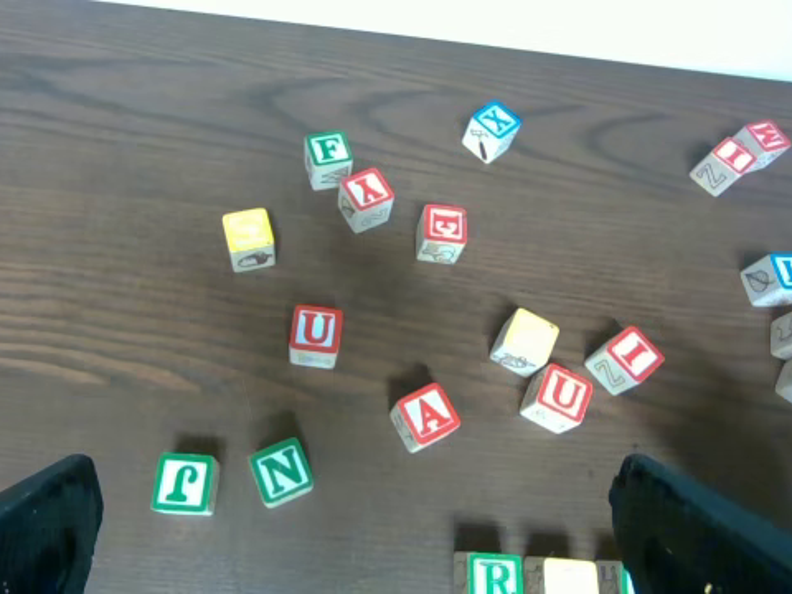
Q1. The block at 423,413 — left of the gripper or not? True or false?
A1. False.

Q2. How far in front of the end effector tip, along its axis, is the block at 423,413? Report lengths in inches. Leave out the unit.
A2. 7.3

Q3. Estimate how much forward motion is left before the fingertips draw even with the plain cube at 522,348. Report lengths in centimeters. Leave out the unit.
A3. 22.5

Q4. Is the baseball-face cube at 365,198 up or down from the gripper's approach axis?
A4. down

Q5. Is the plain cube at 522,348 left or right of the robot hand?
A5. right

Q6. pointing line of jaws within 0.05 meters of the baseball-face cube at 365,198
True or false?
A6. True.

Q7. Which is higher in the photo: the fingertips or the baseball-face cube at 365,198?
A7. The baseball-face cube at 365,198.

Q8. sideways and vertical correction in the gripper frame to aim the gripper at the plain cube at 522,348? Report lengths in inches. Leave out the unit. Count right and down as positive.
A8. 4.3, 4.3

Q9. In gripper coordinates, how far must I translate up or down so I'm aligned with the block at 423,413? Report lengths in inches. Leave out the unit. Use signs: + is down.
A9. 5.1

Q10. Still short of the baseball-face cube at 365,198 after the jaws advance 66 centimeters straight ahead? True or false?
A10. False.

